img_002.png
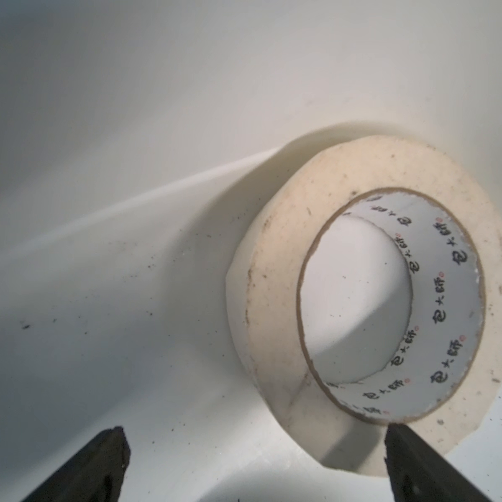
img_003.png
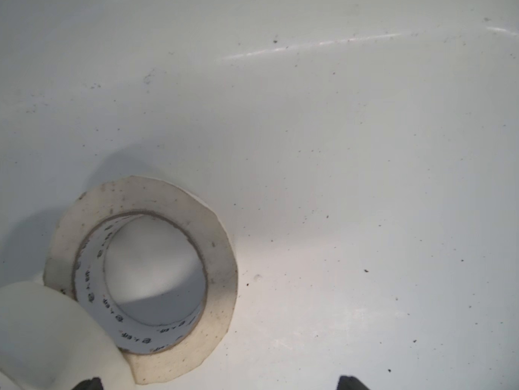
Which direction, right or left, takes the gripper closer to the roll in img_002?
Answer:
Right.
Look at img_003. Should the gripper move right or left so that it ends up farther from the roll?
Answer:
Right.
